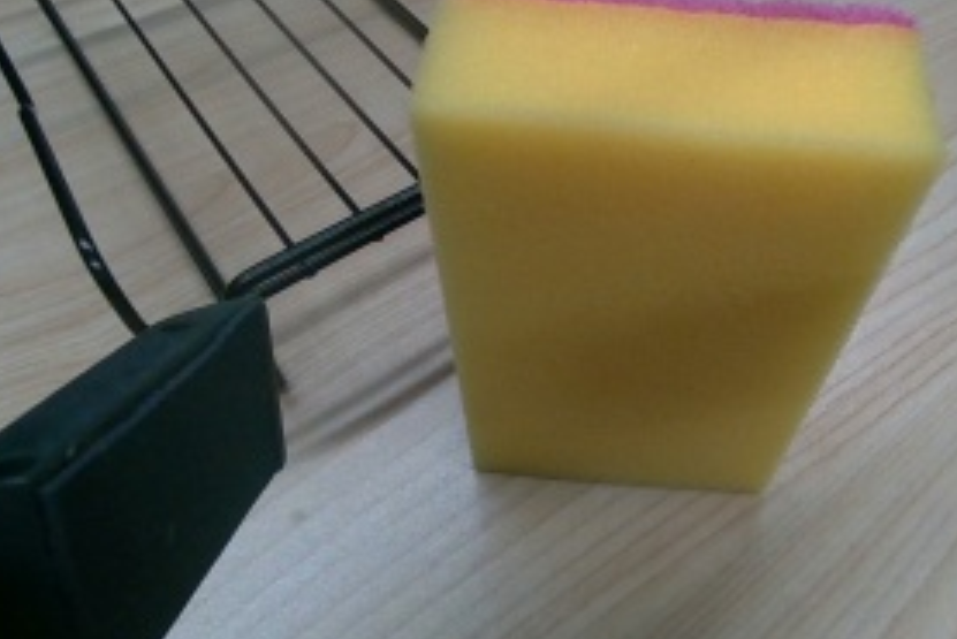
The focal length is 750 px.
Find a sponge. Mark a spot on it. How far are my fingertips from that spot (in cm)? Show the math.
Where the fingertips would meet: at (634, 330), depth ≈ 11.4 cm
Sponge: at (668, 229), depth ≈ 10.8 cm
Ahead = object depth - fingertip depth = 10.8 - 11.4 = -0.6 cm
Right of the fingertips ≈ 0.5 cm
Down from the fingertips ≈ -1.5 cm
Total distance = √(ahead² + right² + down²) = √((-0.6)² + 0.5² + (-1.5)²) = 1.7 cm
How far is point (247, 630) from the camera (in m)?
0.157
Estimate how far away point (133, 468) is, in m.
0.063
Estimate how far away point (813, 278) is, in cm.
11.5
